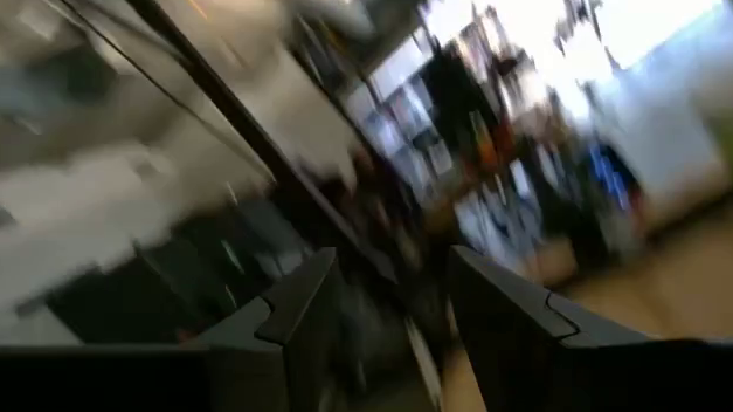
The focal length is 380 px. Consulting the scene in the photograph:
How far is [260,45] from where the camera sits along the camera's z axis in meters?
2.38

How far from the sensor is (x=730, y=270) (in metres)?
0.49

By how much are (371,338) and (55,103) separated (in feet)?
5.89

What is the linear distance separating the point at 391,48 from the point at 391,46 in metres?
0.01

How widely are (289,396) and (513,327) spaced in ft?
0.15

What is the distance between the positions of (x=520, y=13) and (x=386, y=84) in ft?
3.24

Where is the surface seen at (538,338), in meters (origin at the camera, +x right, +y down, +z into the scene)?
(0.031, 0.024, 0.068)

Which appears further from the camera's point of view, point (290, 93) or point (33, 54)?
point (290, 93)

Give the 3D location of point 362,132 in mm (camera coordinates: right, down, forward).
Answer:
(-23, -490, 2550)

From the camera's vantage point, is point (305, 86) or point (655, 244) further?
point (305, 86)

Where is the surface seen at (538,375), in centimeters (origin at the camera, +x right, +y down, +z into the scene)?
(3.1, 3.1, 6.9)

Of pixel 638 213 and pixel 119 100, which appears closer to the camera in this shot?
pixel 638 213

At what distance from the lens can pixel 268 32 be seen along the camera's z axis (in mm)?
2342

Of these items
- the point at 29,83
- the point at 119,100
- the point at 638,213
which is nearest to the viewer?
the point at 638,213

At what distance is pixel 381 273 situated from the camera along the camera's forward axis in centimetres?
78.1

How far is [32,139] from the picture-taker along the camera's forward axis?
1634 millimetres

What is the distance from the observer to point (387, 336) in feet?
2.76

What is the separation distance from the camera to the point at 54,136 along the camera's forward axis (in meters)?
1.70

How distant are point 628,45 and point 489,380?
3032mm

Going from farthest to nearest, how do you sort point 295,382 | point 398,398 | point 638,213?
point 398,398, point 638,213, point 295,382

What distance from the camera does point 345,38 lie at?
2526 millimetres

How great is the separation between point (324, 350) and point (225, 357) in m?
0.05

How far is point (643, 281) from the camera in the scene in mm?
570
